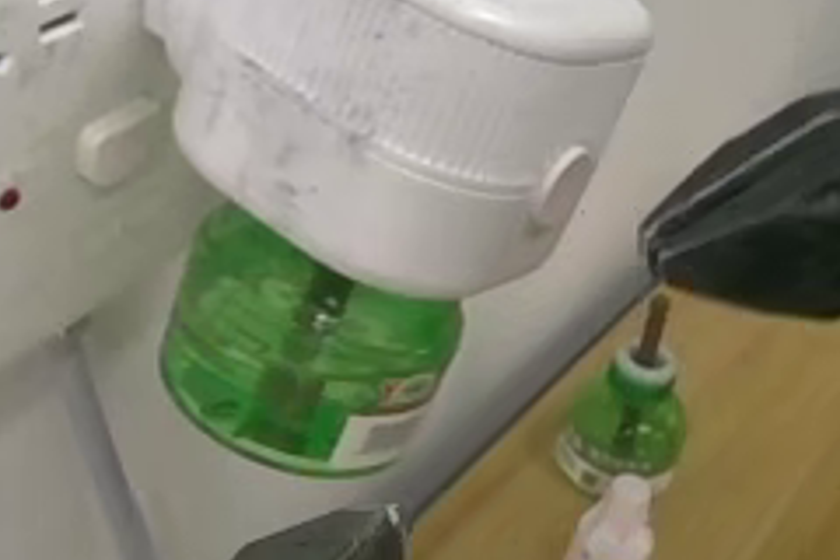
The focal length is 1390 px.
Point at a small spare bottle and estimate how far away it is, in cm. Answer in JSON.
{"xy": [624, 421], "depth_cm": 46.4}
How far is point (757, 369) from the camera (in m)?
0.543
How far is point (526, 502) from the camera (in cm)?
46.8
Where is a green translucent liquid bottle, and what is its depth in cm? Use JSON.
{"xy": [292, 348], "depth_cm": 19.5}
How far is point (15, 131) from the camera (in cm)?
19.1
